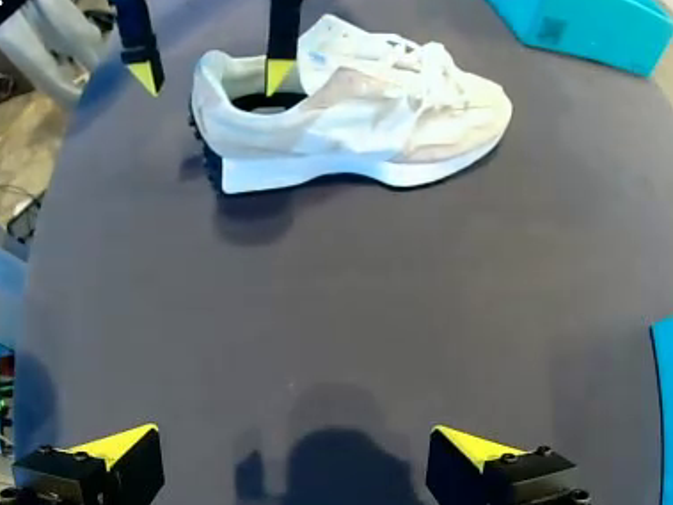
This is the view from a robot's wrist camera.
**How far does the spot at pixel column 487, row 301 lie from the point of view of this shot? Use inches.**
11.3 in from the camera.

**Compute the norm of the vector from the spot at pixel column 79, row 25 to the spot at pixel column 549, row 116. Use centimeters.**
They're about 183.0 cm apart.

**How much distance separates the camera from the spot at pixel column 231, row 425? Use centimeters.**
It's about 24.9 cm away.

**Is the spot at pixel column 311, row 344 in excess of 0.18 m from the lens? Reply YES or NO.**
YES

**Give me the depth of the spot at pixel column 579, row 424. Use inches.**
Somewhere near 9.5 in.

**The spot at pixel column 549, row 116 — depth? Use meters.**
Approximately 0.378 m.

